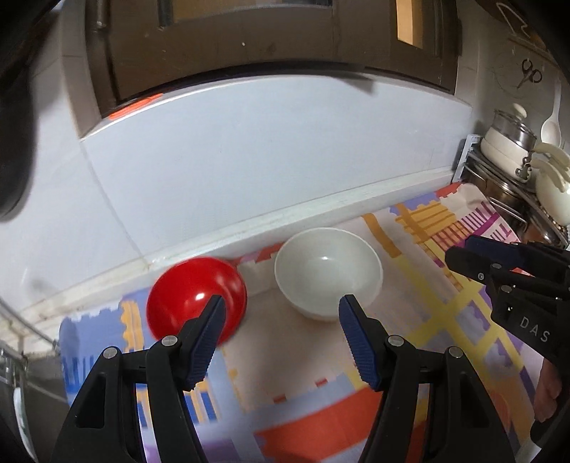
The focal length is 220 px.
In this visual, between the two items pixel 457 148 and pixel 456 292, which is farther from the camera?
pixel 457 148

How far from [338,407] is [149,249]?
0.31 meters

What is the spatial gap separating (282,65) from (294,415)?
1.260ft

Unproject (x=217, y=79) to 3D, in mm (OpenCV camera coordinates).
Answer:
(-71, -177, 182)

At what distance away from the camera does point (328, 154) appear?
282mm

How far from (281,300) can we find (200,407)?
6.84 inches

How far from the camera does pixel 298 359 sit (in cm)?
22.4

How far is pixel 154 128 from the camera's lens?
0.17 metres

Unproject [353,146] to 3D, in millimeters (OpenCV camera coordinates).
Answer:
(105, -140, 288)

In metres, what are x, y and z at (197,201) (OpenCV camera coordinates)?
(-0.104, -0.050, 0.251)

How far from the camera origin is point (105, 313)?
0.815 feet

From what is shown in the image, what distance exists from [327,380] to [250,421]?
3.85 inches

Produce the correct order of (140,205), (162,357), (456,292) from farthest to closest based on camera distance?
1. (456,292)
2. (140,205)
3. (162,357)

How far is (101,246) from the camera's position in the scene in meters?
0.22

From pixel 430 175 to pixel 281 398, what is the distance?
520mm

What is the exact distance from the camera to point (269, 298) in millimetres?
279

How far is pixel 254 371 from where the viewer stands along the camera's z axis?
0.708 feet

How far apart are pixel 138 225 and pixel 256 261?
0.17 meters

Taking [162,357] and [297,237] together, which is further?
[297,237]

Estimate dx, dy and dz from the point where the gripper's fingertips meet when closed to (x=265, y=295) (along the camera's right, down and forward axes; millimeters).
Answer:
(-22, 35, 152)

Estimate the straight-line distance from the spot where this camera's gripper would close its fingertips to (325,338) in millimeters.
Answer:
145

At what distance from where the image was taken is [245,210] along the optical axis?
292 mm

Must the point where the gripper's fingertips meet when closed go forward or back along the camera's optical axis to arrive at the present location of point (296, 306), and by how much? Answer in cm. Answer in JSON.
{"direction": "forward", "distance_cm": 9.0}

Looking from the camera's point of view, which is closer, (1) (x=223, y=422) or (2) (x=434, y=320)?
(1) (x=223, y=422)

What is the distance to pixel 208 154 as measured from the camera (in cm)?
21.9

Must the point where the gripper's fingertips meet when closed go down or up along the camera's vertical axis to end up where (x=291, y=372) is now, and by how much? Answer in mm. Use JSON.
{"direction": "down", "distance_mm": 111}

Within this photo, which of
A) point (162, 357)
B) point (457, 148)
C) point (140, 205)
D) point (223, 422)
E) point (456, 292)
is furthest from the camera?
point (457, 148)
